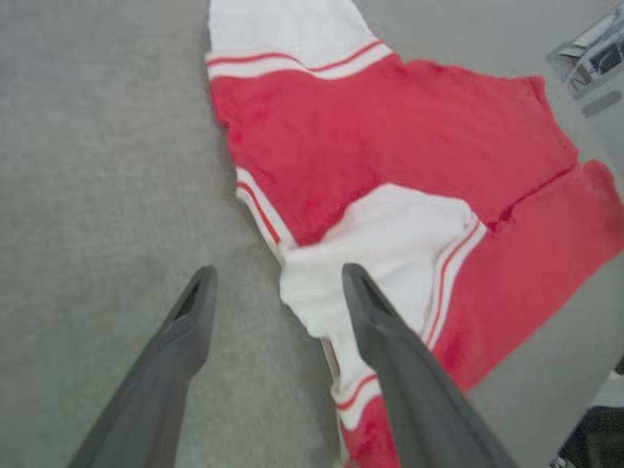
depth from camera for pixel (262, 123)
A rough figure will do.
20 centimetres
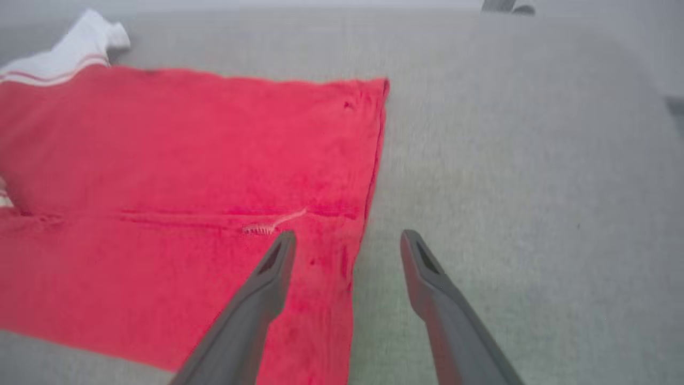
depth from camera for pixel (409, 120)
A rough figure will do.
23 centimetres
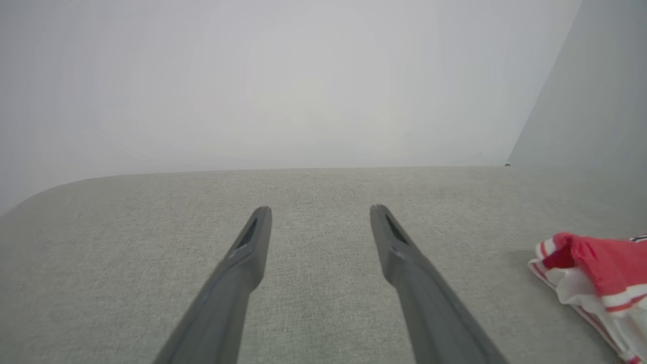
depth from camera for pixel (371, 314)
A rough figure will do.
19 centimetres
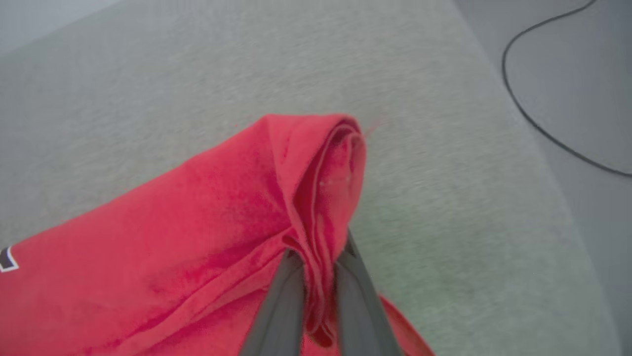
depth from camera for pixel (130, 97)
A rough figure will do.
24 centimetres
